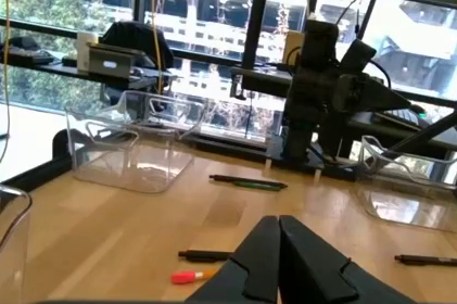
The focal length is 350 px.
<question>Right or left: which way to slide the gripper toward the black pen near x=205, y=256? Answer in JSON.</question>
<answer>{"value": "left"}</answer>
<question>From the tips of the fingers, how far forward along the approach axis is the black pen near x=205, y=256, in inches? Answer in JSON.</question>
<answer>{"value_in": 10.7}</answer>
